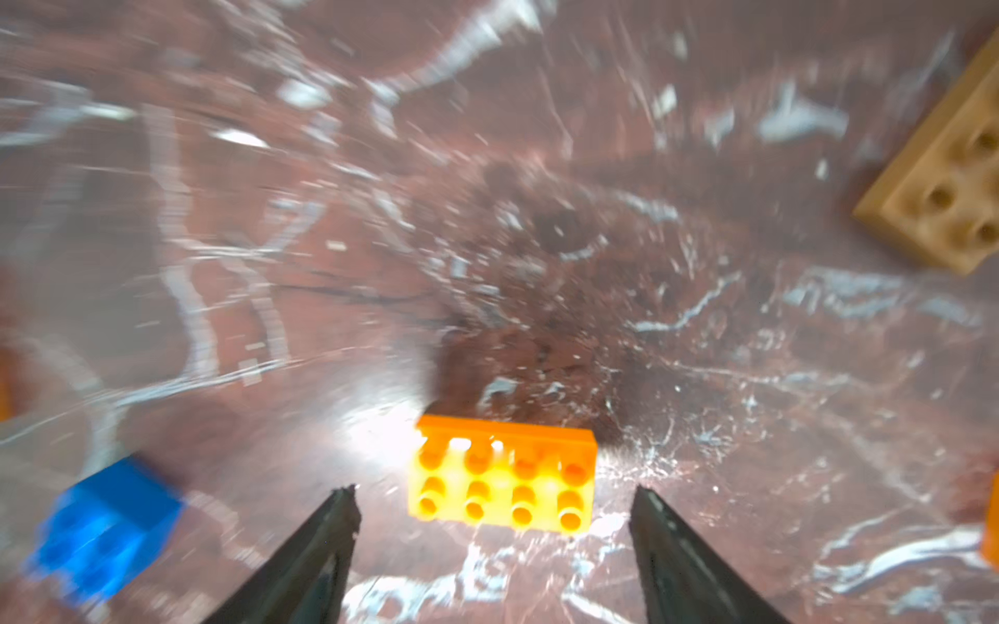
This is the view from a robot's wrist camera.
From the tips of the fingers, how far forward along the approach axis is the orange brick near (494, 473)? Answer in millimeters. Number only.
17
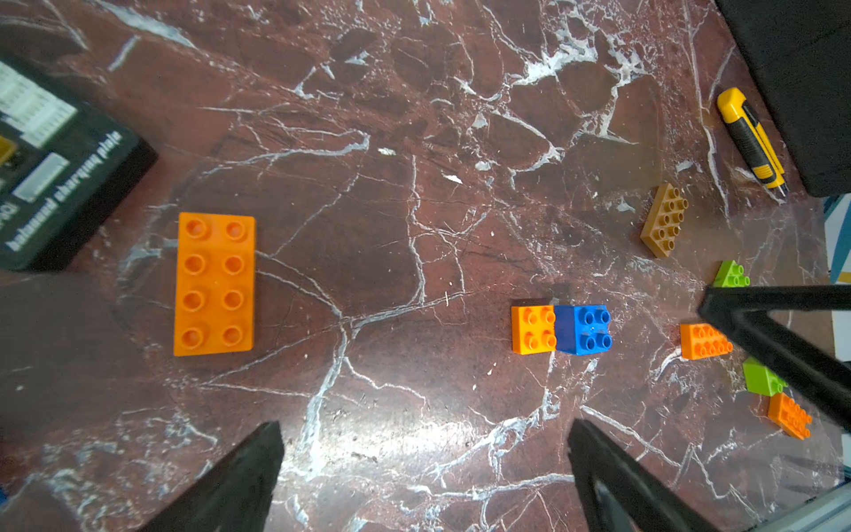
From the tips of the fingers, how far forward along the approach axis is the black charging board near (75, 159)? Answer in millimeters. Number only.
65
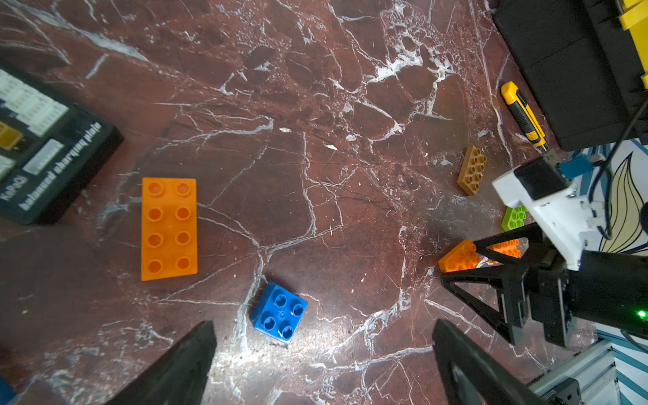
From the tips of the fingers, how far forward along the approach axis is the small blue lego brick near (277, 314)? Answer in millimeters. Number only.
55
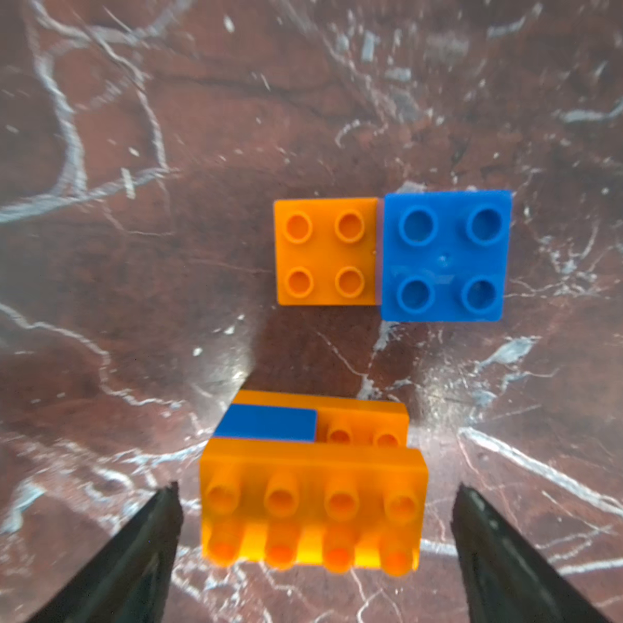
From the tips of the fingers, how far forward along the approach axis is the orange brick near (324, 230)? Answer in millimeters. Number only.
46
